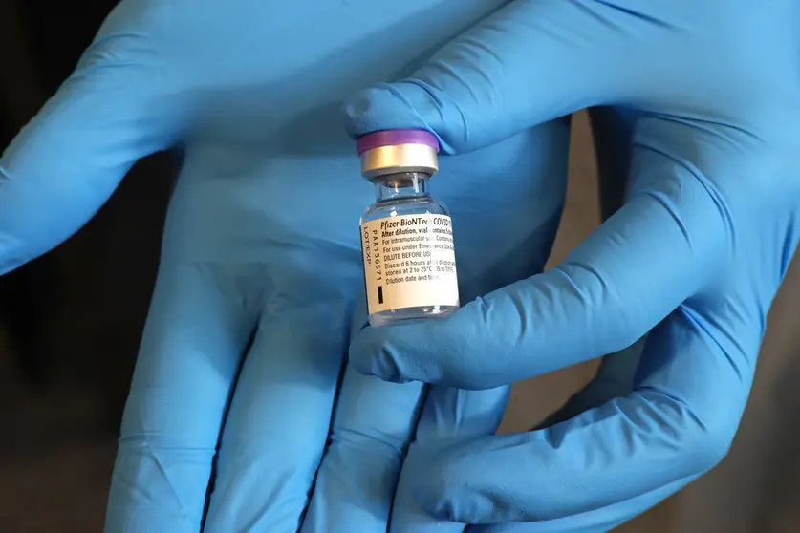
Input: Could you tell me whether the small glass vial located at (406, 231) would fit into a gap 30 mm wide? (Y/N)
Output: Y.
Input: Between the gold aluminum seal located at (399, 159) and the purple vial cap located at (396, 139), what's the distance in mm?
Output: 4 mm or so.
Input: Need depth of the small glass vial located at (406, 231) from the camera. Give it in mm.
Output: About 174 mm.
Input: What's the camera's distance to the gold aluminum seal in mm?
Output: Maybe 175 mm.
